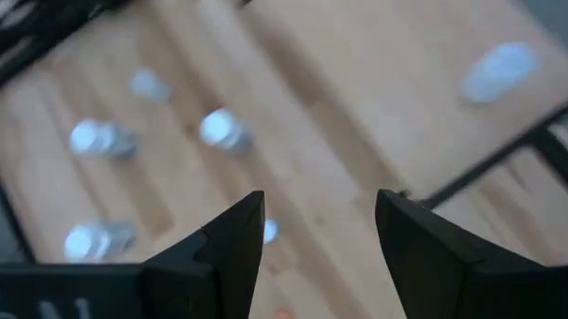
Operator: Please report the left/right offset of the bottle located at (x=97, y=240) from the gripper. I need it in cm. Digits only. Positive means right.
Robot: -28
Operator: Along the direction of approach, how far does the bottle located at (x=97, y=240) lie ahead of the tips (cm)? Digits only.
Robot: 25
Operator: Using the camera on my hand, how far up or down is the bottle located at (x=97, y=240) from where I point (cm)? Digits only. Count down as positive.
Robot: +20
